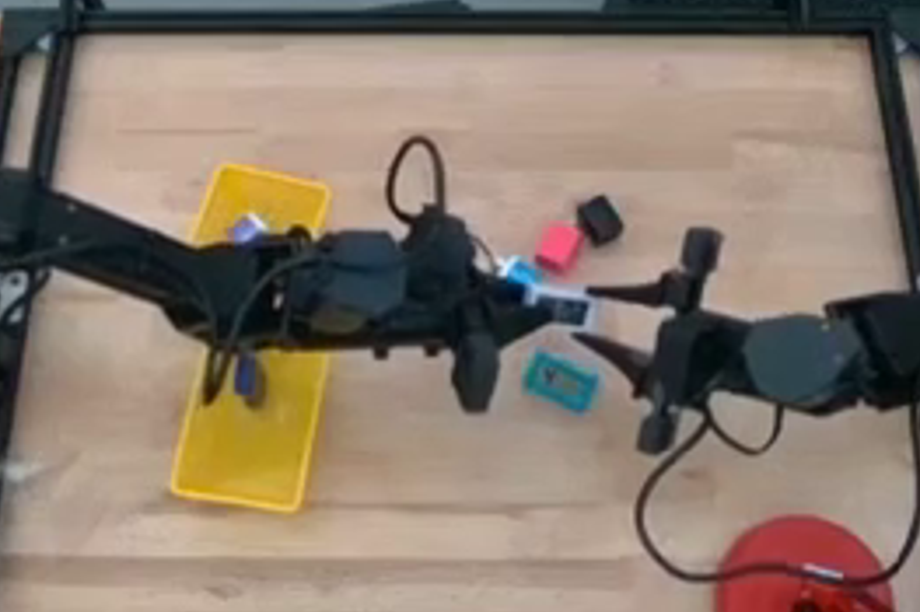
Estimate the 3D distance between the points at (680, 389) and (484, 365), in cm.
14.1
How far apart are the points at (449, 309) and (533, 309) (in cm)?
8.1
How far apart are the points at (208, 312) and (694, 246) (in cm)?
36.4
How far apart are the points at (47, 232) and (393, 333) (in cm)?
26.7
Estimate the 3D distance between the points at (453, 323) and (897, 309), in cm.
32.6
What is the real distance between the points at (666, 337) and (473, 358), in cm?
14.0
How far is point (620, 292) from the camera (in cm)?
88.6
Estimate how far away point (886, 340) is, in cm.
81.2
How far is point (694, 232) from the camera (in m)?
0.849
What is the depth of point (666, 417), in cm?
85.3
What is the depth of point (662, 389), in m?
0.866
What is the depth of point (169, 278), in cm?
76.6
